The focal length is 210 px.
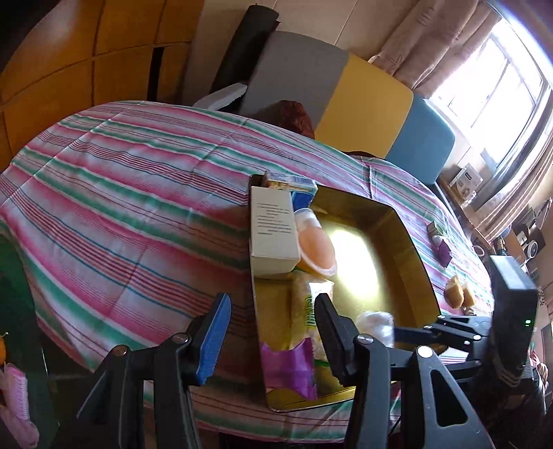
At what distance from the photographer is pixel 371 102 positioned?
755 mm

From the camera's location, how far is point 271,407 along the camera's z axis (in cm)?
12.1

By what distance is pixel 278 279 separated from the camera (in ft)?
0.81

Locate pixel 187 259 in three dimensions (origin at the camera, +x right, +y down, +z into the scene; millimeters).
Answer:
(-96, 21, 231)

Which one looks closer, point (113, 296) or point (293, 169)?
point (113, 296)

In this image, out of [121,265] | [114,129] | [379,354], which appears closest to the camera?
[379,354]

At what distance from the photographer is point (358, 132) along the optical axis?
85.7cm

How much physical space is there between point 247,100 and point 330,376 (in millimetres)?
1056

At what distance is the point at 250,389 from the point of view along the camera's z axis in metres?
0.17

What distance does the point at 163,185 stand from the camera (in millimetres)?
284

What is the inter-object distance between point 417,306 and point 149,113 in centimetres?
70.1

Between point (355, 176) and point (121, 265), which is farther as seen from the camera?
point (355, 176)

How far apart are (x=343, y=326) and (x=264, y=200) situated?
0.591ft

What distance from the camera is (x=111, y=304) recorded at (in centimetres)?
16.7

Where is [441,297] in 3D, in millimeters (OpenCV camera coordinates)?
(374, 125, 346)

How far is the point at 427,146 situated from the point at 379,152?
30.5 cm

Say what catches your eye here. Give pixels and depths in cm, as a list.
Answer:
- white box [273,231]: 21.8 cm
- purple packet [444,252]: 41.9 cm
- bag [373,318]: 18.8 cm
- peach bottle [316,249]: 23.9 cm
- striped tablecloth [138,207]: 24.8 cm
- small green box [434,228]: 46.8 cm

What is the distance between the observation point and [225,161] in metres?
0.36
